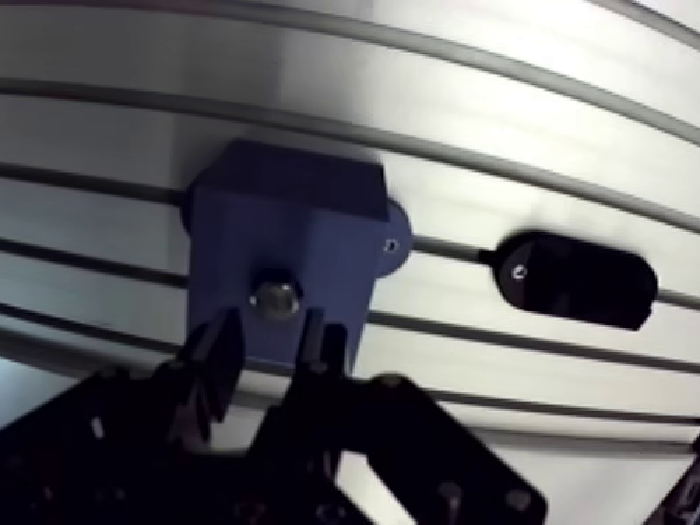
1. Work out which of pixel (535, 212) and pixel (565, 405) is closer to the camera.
pixel (535, 212)
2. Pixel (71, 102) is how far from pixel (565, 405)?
approximately 35.9 cm
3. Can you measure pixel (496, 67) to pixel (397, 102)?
approximately 5.2 cm
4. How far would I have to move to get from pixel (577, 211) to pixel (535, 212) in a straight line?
approximately 2.4 cm
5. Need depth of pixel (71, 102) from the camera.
approximately 24.3 cm
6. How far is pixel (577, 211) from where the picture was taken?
approximately 26.6 cm
